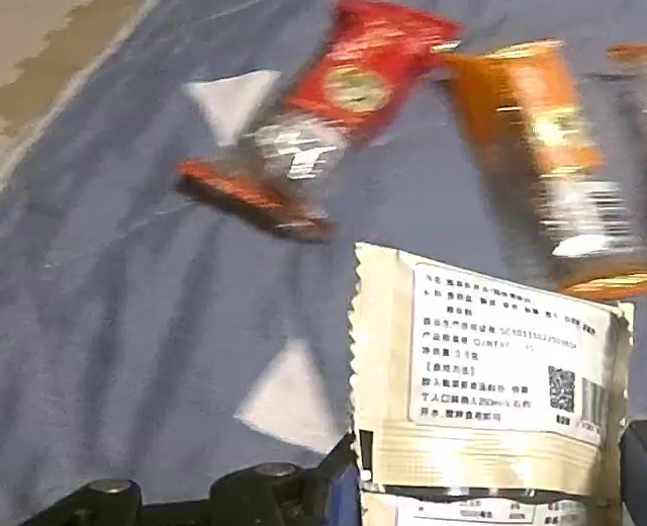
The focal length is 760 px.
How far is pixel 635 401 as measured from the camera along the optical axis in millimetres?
264

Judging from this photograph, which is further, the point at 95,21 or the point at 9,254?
the point at 95,21

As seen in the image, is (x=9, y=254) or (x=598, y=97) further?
(x=598, y=97)

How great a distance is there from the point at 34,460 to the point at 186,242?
0.103 metres

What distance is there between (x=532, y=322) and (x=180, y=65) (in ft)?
0.858

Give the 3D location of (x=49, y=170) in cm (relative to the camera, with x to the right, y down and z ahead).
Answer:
(-12.5, -4.0, 32.4)

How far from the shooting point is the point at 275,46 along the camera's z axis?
0.350 meters

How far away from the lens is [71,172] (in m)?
0.320

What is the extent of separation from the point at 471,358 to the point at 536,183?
7.04 inches

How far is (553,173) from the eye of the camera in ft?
0.941

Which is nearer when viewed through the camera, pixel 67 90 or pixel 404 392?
pixel 404 392

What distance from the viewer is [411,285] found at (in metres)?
0.129

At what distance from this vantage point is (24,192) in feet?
1.044

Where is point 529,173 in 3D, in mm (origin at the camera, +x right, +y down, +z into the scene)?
(82, -36, 296)

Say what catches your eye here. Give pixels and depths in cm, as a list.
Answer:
- beige snack sachet (493, 384): 13.1 cm

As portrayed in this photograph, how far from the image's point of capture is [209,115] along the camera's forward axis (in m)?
0.327

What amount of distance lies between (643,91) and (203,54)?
209 millimetres

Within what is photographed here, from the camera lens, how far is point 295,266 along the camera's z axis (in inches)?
11.62
